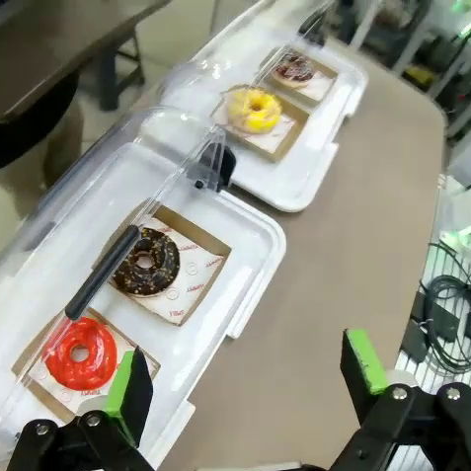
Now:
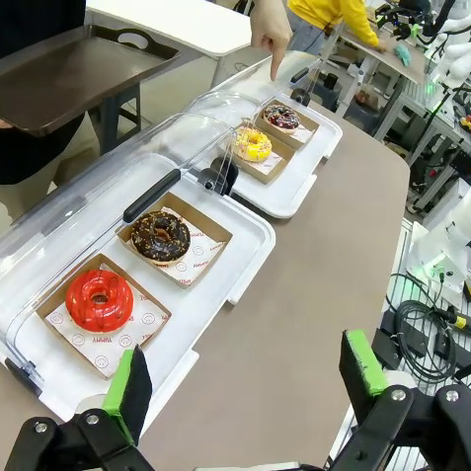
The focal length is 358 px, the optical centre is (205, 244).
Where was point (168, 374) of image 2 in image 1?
[162, 430]
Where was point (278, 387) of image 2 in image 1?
[288, 424]
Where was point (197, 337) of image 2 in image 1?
[194, 384]
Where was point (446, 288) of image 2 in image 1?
out of view
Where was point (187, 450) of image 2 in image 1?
out of view
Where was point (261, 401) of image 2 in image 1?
[267, 443]
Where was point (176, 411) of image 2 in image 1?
[173, 466]
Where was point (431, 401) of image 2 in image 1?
on the gripper
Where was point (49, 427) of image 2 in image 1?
on the gripper
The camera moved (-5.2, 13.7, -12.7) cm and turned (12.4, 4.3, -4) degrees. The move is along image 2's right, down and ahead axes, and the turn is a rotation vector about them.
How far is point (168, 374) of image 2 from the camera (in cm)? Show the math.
In image 1: (162, 430)
Lens distortion: too large to triangulate
Depth ≈ 47.7 cm
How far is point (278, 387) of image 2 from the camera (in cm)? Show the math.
In image 1: (288, 424)
Lens distortion: too large to triangulate
Depth ≈ 53.7 cm
